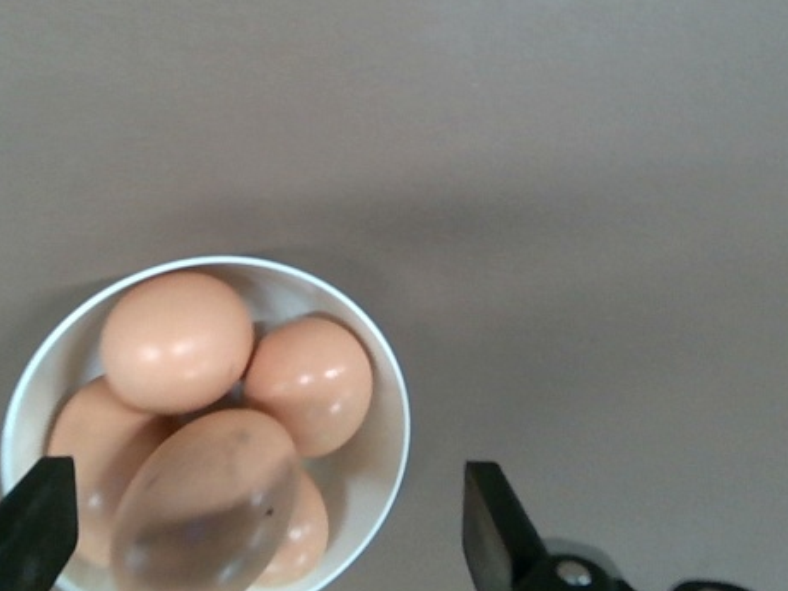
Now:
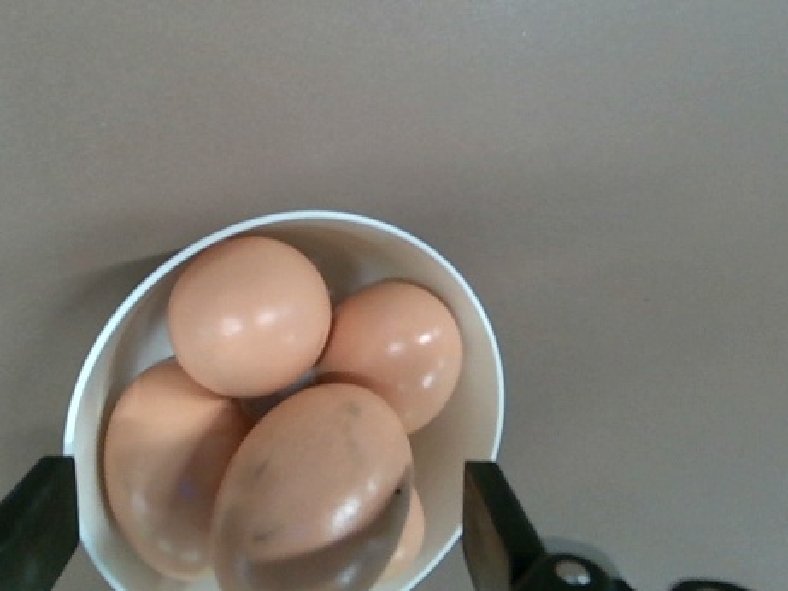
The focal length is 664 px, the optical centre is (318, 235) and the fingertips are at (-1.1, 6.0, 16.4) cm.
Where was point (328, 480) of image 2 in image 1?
[205, 498]
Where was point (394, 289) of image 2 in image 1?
[311, 326]
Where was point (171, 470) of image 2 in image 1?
[95, 471]
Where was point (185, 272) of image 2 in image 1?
[121, 299]
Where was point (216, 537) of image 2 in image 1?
[115, 535]
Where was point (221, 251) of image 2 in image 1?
[153, 284]
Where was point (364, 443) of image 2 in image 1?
[245, 467]
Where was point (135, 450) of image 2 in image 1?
[69, 450]
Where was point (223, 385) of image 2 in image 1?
[141, 403]
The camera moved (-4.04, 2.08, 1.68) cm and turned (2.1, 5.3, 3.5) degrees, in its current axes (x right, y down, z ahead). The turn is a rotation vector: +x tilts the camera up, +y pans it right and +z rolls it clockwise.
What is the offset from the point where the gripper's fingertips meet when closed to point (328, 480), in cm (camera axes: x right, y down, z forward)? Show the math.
Same point in image 1: (205, 498)
Lens distortion: small
Corrected for the turn = (205, 498) rotated by (-2.1, -5.3, -3.5) degrees = (156, 541)
Disparity in x = 156 - 328 = -172 px
Pixels from centre = 156 - 318 = -162 px
Depth = (focal length * move right - pixels from centre * move ahead) / disparity = (664 * (-4.04) - (-162) * 1.68) / (-172) = (-2682.56 - (-272.16)) / (-172) = -2410.4 / (-172) = 14.0 cm
Right of the camera = (x - centre x) * depth / focal length = (328 - 318) * 14.0 / 664 = 0.2 cm
Down from the camera = (y - centre y) * depth / focal length = (480 - 235) * 14.0 / 664 = 5.2 cm
Offset = (right, down, depth) - fingertips = (0.2, 5.2, 14.0) - (-1.1, 6.0, 16.4) = (1.3, -0.8, -2.4) cm
Between the fingers? maybe
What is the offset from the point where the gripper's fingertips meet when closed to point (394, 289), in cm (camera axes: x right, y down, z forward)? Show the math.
Same point in image 1: (311, 326)
Lens distortion: small
Corrected for the turn = (311, 326) rotated by (-2.1, -5.3, -3.5) degrees = (256, 354)
Disparity in x = 256 - 394 = -138 px
Pixels from centre = 256 - 318 = -62 px
Depth = (focal length * move right - pixels from centre * move ahead) / disparity = (664 * (-4.04) - (-62) * 1.68) / (-138) = (-2682.56 - (-104.16)) / (-138) = -2578.4 / (-138) = 18.7 cm
Right of the camera = (x - centre x) * depth / focal length = (394 - 318) * 18.7 / 664 = 2.1 cm
Down from the camera = (y - centre y) * depth / focal length = (289 - 235) * 18.7 / 664 = 1.5 cm
Offset = (right, down, depth) - fingertips = (2.1, 1.5, 18.7) - (-1.1, 6.0, 16.4) = (3.2, -4.5, 2.3) cm
Between the fingers? no
